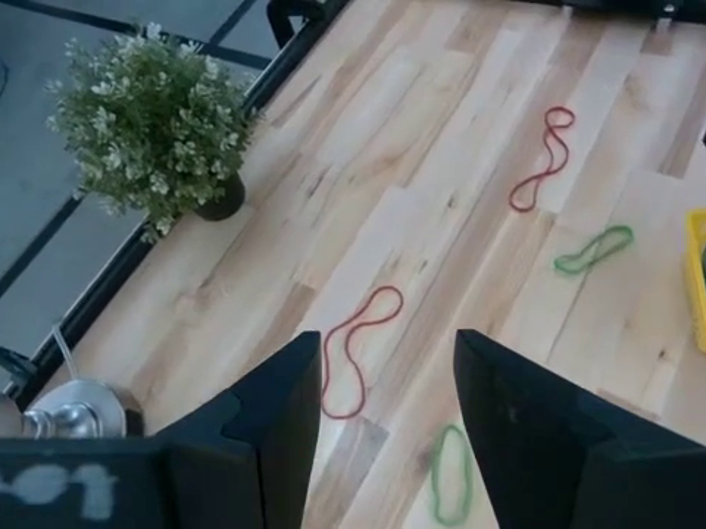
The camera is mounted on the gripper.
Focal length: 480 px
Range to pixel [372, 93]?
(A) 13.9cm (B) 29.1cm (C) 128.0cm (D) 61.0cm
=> (D)
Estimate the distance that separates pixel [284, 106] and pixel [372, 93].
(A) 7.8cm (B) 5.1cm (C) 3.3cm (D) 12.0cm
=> (D)
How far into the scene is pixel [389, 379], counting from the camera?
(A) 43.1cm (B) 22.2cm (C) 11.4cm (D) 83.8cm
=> (A)
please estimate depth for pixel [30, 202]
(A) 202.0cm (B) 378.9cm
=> (A)
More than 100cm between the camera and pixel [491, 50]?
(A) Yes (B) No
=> (B)
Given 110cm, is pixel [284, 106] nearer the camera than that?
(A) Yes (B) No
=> (A)
